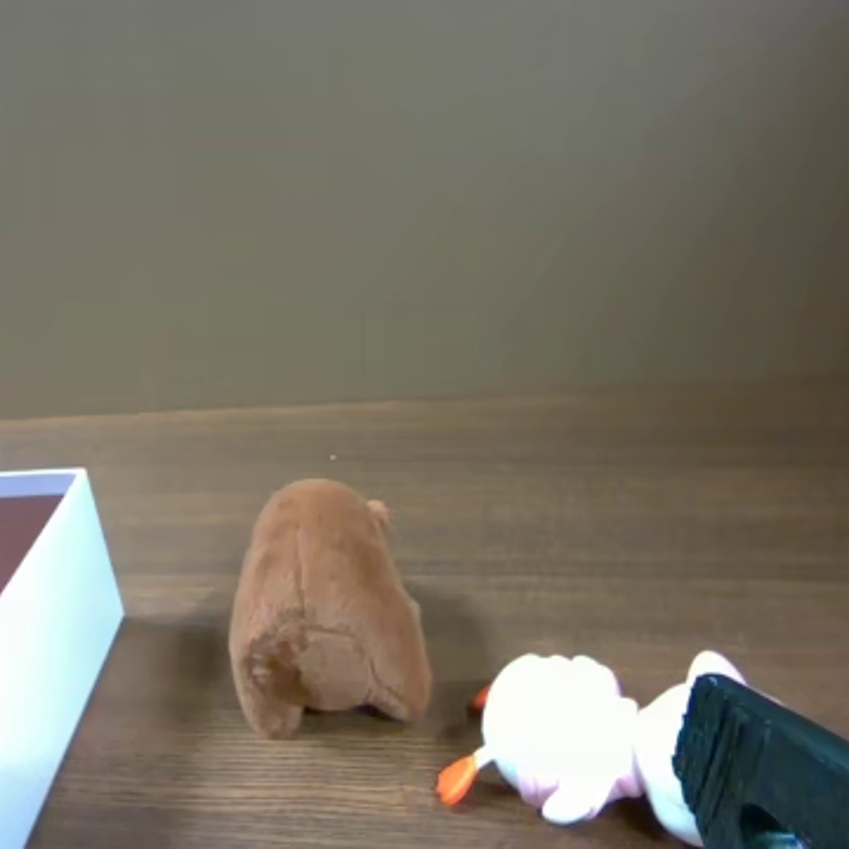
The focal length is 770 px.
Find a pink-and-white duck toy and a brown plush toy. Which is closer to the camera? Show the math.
Pink-and-white duck toy: at (576, 746), depth ≈ 26.4 cm
Brown plush toy: at (324, 635), depth ≈ 29.9 cm
Depths: 26.4 < 29.9
Answer: pink-and-white duck toy
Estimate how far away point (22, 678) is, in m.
0.28
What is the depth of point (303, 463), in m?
0.55
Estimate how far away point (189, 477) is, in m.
0.55
